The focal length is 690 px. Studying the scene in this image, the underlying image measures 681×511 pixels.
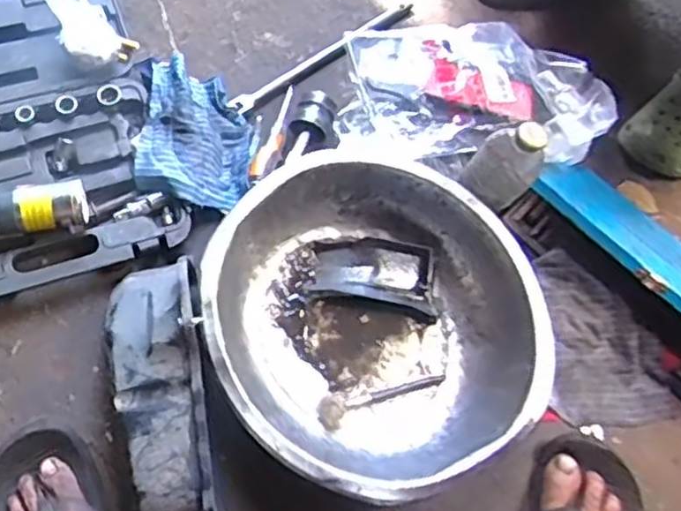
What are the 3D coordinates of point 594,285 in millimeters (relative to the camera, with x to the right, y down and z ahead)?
(290, 26, 925)

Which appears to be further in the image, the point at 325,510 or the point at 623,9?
the point at 623,9

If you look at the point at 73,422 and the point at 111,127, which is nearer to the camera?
the point at 73,422

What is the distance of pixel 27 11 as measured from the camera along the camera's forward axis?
34.71 inches

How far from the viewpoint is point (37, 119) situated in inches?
32.13

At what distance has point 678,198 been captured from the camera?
42.53 inches

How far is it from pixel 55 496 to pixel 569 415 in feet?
1.90

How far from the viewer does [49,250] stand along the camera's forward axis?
77.6cm

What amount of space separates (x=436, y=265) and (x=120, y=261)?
0.38 meters

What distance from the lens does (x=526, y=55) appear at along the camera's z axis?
41.21 inches

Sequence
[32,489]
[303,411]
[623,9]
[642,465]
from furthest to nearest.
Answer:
1. [623,9]
2. [642,465]
3. [303,411]
4. [32,489]

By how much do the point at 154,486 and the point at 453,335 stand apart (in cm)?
39.2

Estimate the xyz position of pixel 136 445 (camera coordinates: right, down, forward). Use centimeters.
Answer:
(-19.9, 18.0, 68.0)

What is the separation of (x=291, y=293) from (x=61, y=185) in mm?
305

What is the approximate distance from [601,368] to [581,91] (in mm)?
383

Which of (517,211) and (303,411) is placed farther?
(517,211)

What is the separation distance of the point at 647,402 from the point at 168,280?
58.0 centimetres

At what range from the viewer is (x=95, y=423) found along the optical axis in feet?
2.51

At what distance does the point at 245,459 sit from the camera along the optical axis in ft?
2.69

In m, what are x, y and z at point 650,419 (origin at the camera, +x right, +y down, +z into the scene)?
(0.342, 0.177, 0.940)

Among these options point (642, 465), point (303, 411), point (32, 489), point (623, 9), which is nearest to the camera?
point (32, 489)

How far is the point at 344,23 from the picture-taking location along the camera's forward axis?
1.06 metres

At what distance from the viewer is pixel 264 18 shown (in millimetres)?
1027
